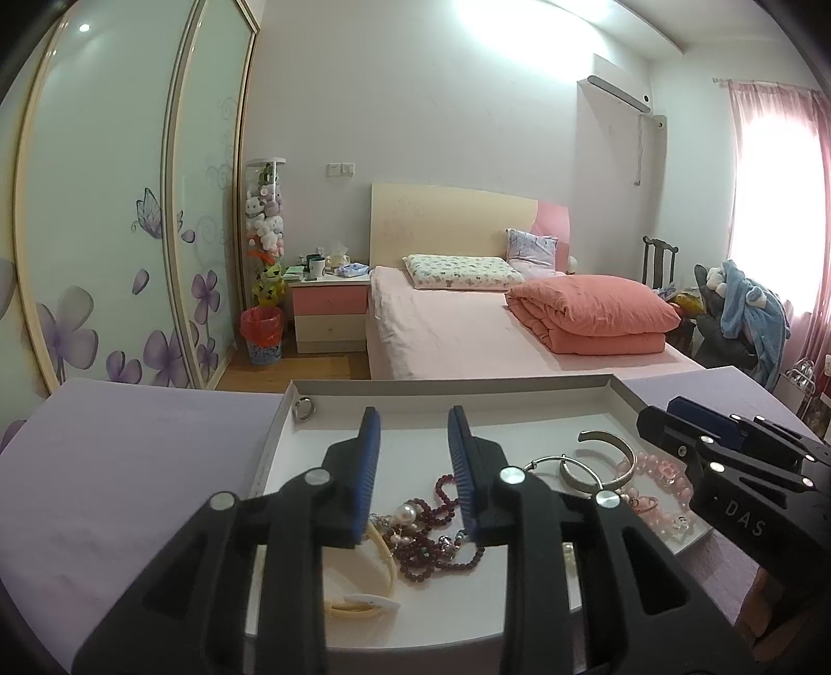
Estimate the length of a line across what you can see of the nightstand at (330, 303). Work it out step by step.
Real size ~ 46.3 cm
Endpoints: (329, 274), (332, 352)
Size in the image = sqrt((332 - 329)**2 + (352 - 274)**2) = 78 px
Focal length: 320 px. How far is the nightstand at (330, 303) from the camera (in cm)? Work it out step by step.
Distance = focal length * real size / size in the image = 320 * 46.3 / 78 = 189.9 cm
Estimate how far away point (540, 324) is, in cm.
124.7
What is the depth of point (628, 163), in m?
2.05
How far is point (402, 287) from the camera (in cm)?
167.1
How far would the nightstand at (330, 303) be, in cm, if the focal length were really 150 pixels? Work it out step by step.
Distance = focal length * real size / size in the image = 150 * 46.3 / 78 = 89.0 cm
